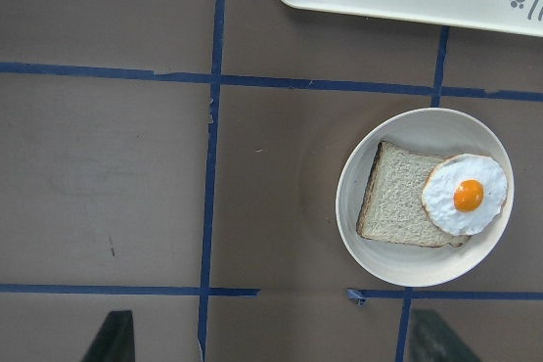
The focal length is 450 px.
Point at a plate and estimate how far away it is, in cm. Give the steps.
Pixel: (446, 132)
Edges: (336, 197), (513, 197)
Size in pixels = 513 - 336 = 177 px
Real size ≈ 19.8 cm
Depth = focal length · real size / size in pixels = 450 · 19.8 / 177 = 50.3 cm
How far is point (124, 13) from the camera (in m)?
0.456
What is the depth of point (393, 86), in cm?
49.0
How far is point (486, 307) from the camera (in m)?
0.548
